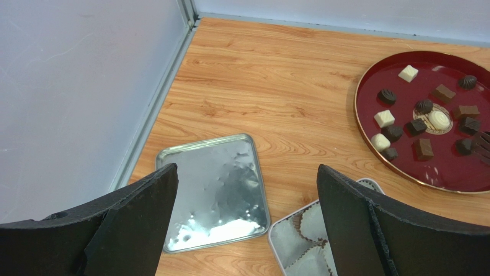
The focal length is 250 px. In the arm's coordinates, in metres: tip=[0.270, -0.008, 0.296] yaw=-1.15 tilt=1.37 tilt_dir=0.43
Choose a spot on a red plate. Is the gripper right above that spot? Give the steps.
Red plate: at (453, 173)
Spot straight below the gripper: (258, 236)
Error right in the picture ~ 0.337 m
Error up in the picture ~ 0.101 m
Picture right, in the arm's axes = (cos(yaw), sin(yaw)) = (cos(-1.15), sin(-1.15)) = (0.408, -0.913)
Picture up, in the arm's axes = (-sin(yaw), cos(yaw)) = (0.913, 0.408)
Move = error right * picture right + error up * picture up = 0.337 * (0.408, -0.913) + 0.101 * (0.913, 0.408) = (0.230, -0.266) m
Goal = tip + move = (0.270, -0.008) + (0.230, -0.266) = (0.500, -0.274) m
Distance to move = sqrt(0.230**2 + (-0.266)**2) = 0.352 m
Lined up (within 0.02 m)? 0.352 >= 0.02, so no
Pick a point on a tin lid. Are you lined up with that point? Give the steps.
Tin lid: at (220, 213)
Spot straight below the gripper: (258, 236)
Error right in the picture ~ -0.063 m
Error up in the picture ~ 0.037 m
Picture right, in the arm's axes = (cos(yaw), sin(yaw)) = (cos(-1.15), sin(-1.15)) = (0.408, -0.913)
Picture up, in the arm's axes = (-sin(yaw), cos(yaw)) = (0.913, 0.408)
Move = error right * picture right + error up * picture up = -0.063 * (0.408, -0.913) + 0.037 * (0.913, 0.408) = (0.008, 0.073) m
Goal = tip + move = (0.270, -0.008) + (0.008, 0.073) = (0.278, 0.065) m
Distance to move = sqrt(0.008**2 + 0.073**2) = 0.073 m
Lined up (within 0.02 m)? 0.073 >= 0.02, so no
